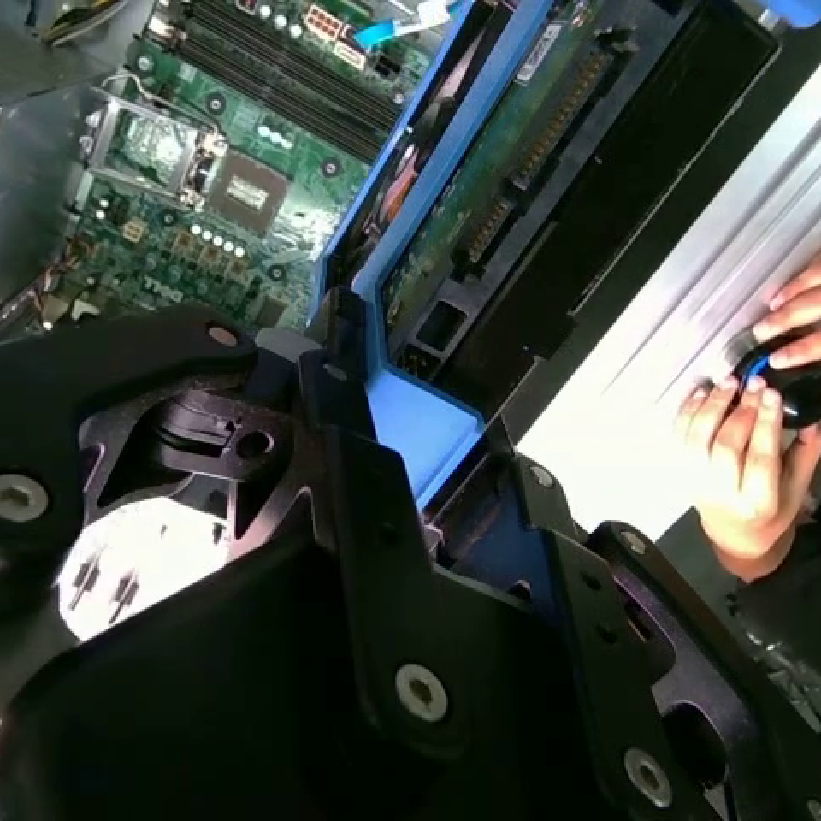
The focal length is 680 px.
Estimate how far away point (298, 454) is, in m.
0.10
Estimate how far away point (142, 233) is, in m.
0.42
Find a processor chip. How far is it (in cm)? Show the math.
Position in the image: (248, 189)
Opposite edges: (218, 177), (278, 209)
Apparent span = √((278 − 218)² + (209 − 177)²) = 68 px
Physical span ≈ 4.0 cm
Depth = focal length × physical span ÷ apparent span = 680 × 4.0 ÷ 68 = 40.0 cm
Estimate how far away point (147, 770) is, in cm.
5.5
